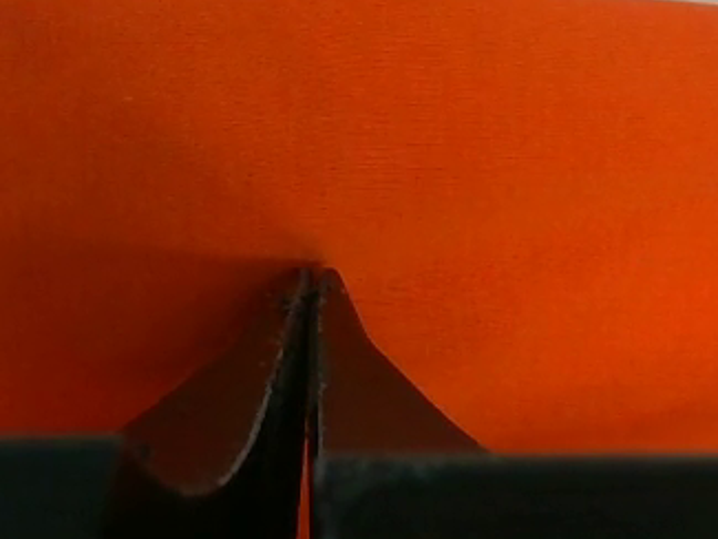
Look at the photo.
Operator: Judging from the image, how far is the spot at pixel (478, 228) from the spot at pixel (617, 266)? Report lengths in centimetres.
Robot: Roughly 3.3 cm
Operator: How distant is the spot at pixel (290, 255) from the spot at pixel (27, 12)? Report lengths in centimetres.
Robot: Roughly 5.7 cm
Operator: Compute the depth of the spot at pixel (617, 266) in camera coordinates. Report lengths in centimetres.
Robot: Roughly 17.3 cm
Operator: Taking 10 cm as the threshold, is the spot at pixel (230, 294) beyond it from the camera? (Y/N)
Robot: Y
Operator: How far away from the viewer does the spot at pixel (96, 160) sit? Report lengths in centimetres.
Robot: Roughly 13.2 cm
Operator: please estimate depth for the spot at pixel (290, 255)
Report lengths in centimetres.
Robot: Roughly 14.8 cm
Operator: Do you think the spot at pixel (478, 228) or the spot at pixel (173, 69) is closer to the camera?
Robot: The spot at pixel (173, 69)
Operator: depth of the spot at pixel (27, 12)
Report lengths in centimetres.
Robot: Roughly 12.3 cm
